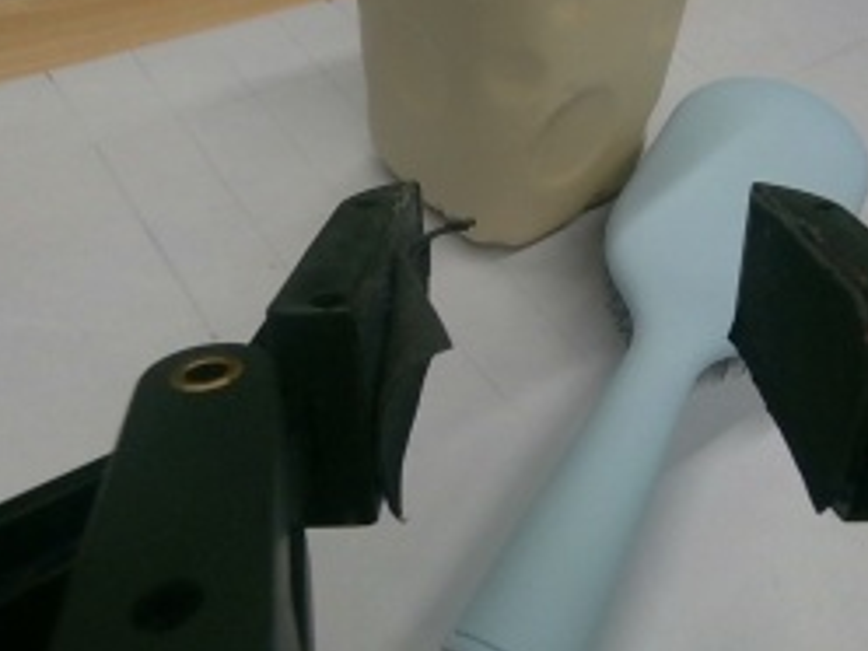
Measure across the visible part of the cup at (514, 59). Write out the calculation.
Physical span: about 9.5 cm
Edge pixels: (365, 59), (670, 59)
Apparent span = 670 - 365 = 305 px
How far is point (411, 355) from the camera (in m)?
0.10
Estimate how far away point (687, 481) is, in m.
0.22
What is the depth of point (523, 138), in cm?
21.9
